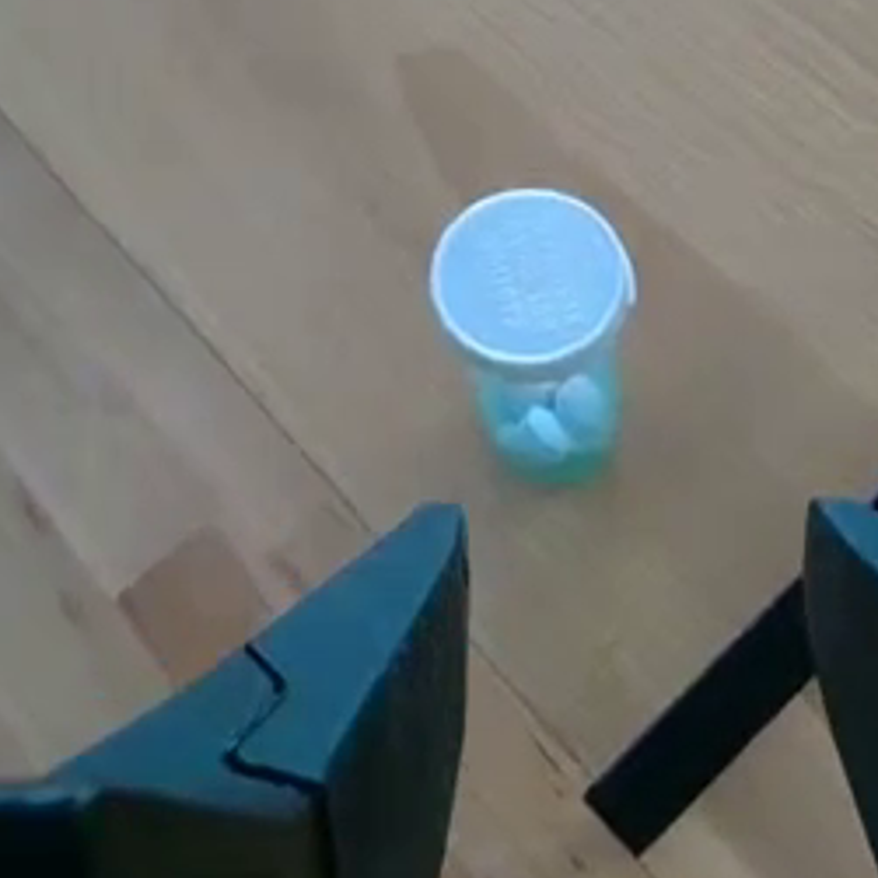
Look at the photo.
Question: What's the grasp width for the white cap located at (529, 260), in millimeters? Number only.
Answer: 27

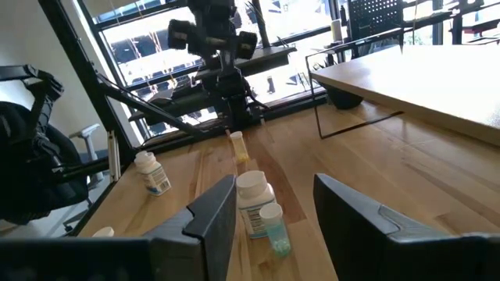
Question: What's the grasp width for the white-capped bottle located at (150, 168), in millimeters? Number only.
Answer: 40

